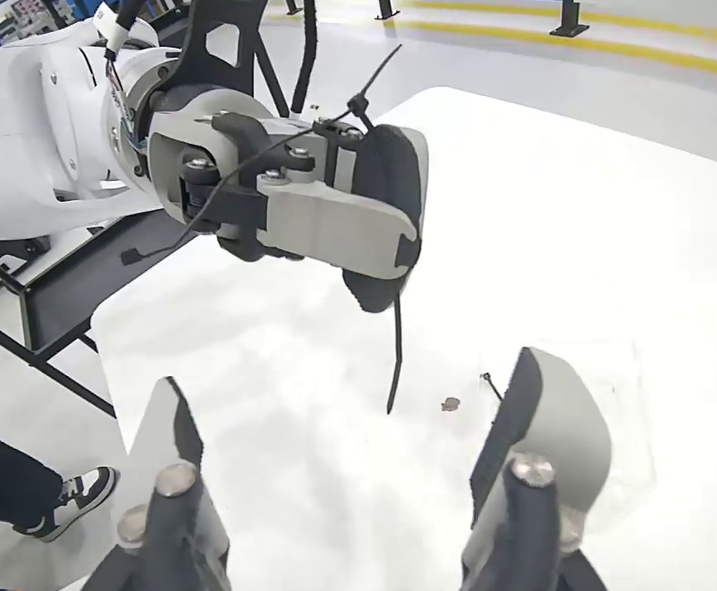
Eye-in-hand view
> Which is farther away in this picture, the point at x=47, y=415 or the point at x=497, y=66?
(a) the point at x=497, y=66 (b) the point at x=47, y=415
a
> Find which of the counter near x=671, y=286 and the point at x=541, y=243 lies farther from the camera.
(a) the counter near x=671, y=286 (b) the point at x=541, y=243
b
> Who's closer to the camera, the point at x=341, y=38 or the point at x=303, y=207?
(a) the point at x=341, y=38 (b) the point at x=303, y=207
b
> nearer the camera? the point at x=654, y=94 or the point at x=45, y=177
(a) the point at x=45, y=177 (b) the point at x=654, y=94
a
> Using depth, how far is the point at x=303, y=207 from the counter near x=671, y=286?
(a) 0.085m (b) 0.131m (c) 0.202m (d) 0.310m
d
